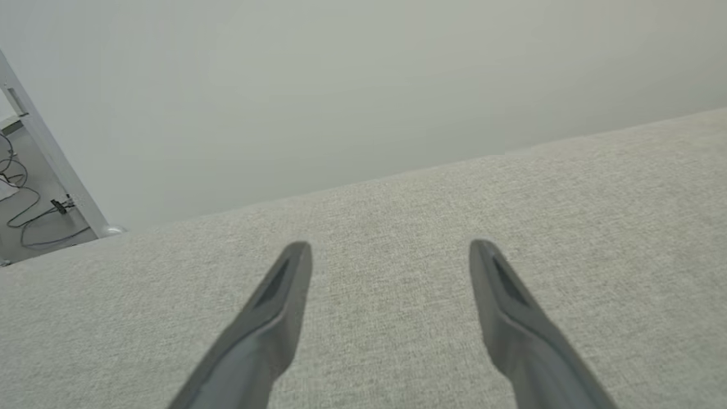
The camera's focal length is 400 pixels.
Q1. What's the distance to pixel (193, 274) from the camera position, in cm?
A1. Looks like 24.7 cm.

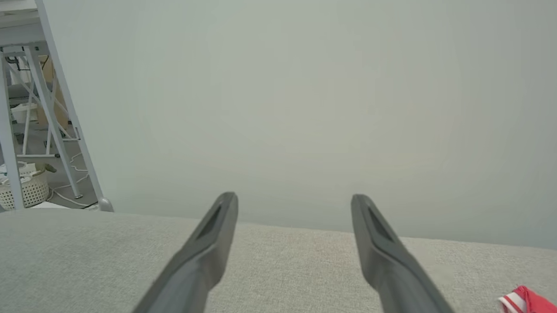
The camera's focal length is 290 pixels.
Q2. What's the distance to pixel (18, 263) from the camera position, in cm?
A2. Looks like 38.0 cm.

